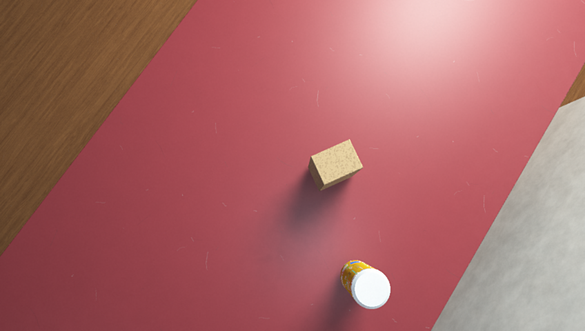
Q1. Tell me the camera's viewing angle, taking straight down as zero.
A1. About 9 deg.

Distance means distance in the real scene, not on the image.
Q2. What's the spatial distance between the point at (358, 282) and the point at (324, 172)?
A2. About 6.4 in.

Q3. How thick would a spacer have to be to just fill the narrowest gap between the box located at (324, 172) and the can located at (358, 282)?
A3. About 5.1 in.

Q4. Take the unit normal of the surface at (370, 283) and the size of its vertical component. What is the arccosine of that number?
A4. About 0 deg.

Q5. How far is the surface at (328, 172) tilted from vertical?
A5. About 90 deg.

